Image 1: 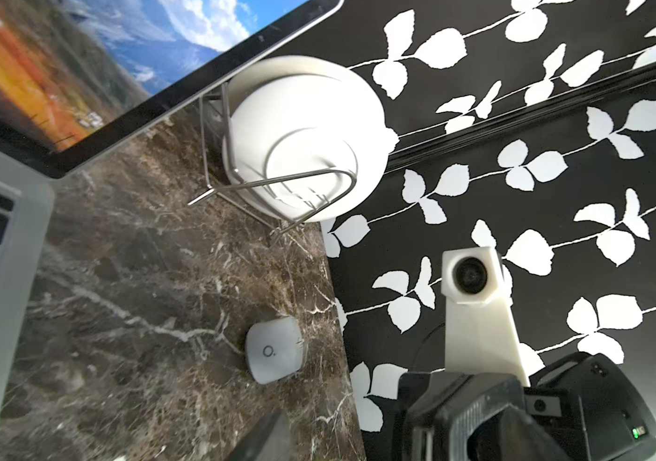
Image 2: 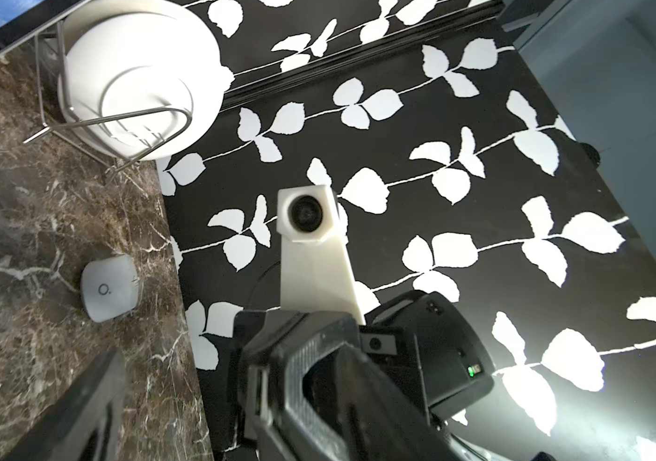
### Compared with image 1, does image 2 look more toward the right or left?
right

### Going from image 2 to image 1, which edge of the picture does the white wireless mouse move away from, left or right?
left

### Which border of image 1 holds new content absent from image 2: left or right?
left

